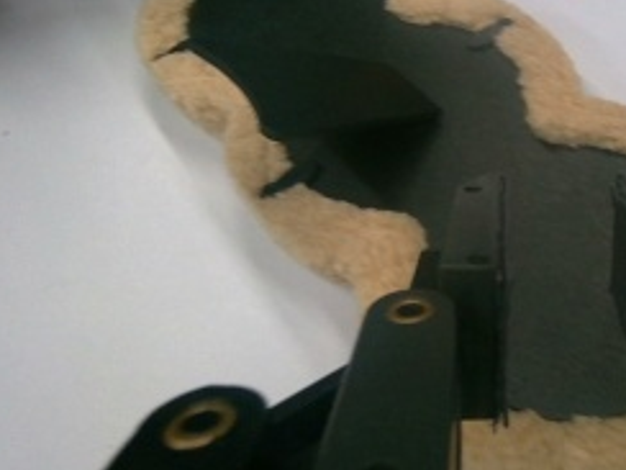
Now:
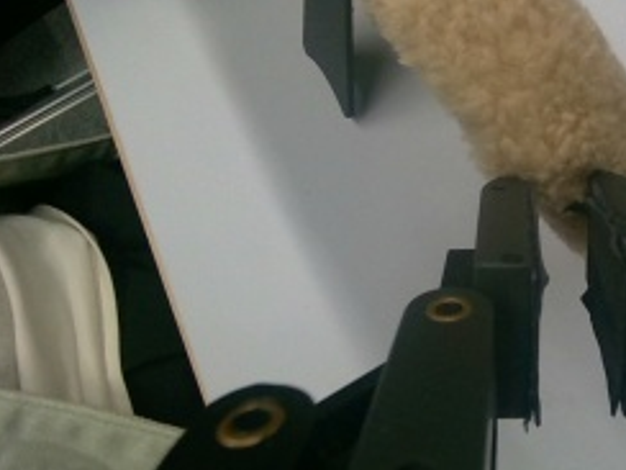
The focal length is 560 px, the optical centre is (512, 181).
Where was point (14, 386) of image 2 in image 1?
out of view
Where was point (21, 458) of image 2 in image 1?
out of view
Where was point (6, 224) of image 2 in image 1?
out of view
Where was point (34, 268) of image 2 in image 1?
out of view
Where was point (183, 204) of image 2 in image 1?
out of view
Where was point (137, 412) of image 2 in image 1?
out of view
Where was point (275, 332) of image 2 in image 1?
out of view
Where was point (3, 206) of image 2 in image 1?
out of view
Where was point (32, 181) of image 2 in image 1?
out of view
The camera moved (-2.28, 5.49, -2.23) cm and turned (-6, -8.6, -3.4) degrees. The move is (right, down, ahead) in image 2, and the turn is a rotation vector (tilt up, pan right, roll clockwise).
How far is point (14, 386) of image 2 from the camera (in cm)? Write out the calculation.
Same point in image 1: out of view, so can't triangulate
Depth ≈ 21.7 cm
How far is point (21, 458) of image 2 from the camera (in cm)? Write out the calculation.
Same point in image 1: out of view, so can't triangulate
Depth ≈ 20.3 cm
